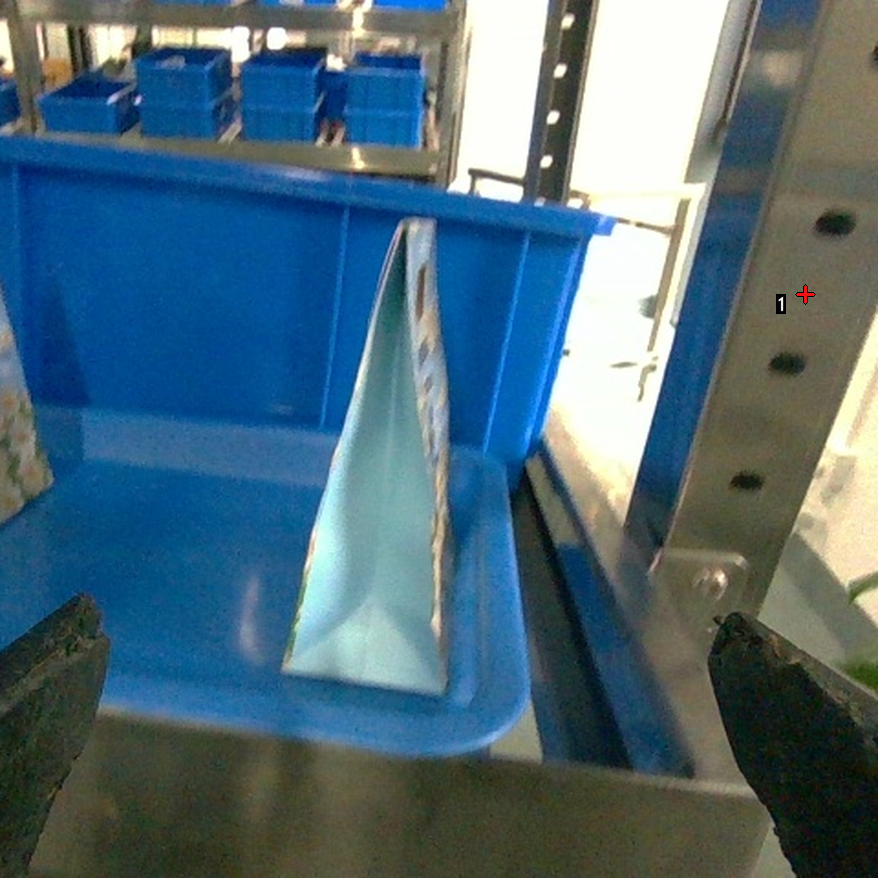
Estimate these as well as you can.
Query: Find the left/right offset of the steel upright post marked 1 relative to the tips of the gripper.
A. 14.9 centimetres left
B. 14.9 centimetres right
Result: B
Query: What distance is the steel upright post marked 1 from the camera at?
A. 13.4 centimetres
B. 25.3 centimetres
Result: B
